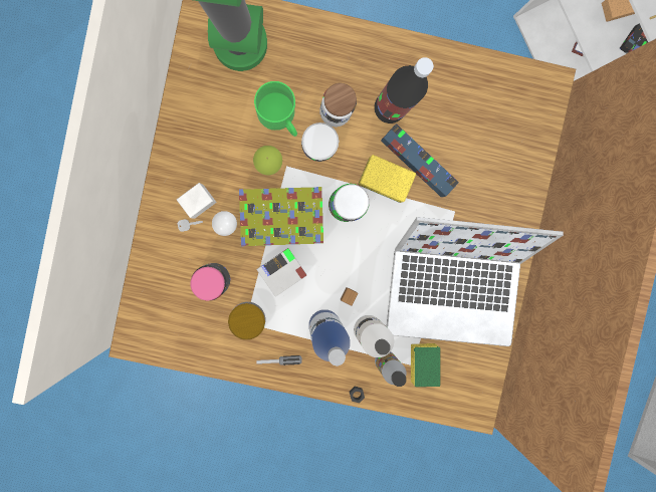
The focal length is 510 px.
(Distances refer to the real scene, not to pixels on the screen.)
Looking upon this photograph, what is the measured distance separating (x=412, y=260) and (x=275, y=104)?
0.484 m

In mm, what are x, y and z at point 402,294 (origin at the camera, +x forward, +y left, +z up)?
(1203, -174, -115)

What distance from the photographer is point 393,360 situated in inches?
43.99

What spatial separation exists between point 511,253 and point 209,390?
1.318 m

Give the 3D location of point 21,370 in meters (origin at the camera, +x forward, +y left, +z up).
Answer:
(0.846, 0.528, -0.214)

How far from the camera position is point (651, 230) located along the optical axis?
0.937 meters

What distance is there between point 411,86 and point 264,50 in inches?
14.75

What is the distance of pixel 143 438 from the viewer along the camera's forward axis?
77.10 inches

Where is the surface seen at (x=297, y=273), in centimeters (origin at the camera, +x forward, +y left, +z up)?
(116.4, 7.0, -6.4)

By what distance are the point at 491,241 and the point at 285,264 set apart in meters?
0.455

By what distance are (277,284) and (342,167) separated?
0.314 meters

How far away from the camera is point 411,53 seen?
120.0 cm

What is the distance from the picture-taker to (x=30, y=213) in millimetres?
1896

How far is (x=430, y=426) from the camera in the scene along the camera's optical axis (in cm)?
204.9

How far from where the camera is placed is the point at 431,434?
6.727ft

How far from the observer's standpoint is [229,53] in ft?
3.713

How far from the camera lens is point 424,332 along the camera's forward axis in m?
1.210

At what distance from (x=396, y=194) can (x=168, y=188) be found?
529 mm

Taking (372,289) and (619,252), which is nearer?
(619,252)
